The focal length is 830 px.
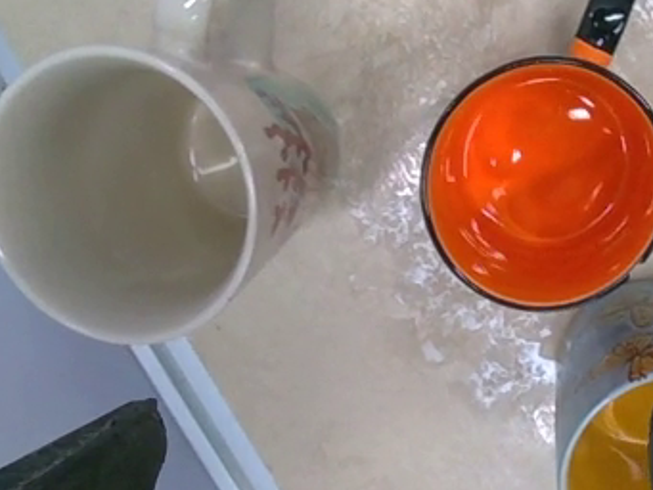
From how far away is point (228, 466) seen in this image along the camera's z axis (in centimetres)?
45.0

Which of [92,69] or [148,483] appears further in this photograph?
[92,69]

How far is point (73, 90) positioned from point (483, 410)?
0.766ft

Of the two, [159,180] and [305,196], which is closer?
[305,196]

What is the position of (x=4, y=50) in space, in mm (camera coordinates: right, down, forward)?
(-151, -92, 423)

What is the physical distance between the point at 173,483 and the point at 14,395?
0.10m

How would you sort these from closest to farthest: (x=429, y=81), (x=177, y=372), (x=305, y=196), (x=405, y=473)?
(x=305, y=196) → (x=429, y=81) → (x=405, y=473) → (x=177, y=372)

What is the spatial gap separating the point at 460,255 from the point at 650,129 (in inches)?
3.16

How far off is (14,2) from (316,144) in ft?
0.57

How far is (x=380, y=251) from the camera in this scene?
0.39 m

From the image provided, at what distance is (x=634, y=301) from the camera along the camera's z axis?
0.33m

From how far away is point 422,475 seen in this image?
0.41 metres

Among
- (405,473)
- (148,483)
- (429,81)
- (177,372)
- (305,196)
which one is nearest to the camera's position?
(148,483)

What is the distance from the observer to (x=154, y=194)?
36.7cm

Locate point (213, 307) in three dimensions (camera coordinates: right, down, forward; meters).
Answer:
(-0.034, 0.020, 0.264)

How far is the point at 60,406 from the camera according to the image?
42.0 centimetres

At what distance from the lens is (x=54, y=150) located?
0.959 feet

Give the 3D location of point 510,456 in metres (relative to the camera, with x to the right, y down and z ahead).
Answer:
(0.091, 0.105, 0.396)

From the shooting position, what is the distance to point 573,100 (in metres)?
0.34

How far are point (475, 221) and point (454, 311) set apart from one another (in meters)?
0.07

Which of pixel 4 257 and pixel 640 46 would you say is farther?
pixel 640 46

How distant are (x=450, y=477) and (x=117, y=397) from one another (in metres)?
0.18

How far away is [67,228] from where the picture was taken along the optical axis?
0.986 feet
